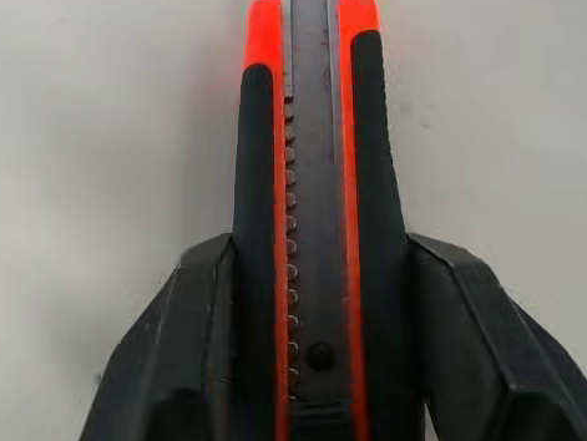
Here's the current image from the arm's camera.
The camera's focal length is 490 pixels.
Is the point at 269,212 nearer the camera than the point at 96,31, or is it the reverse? The point at 269,212.
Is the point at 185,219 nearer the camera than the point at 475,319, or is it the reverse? The point at 475,319.
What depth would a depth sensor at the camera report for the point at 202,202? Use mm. Around 97mm.
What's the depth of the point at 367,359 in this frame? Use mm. Around 82mm.
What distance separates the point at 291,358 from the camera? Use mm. Around 86mm.
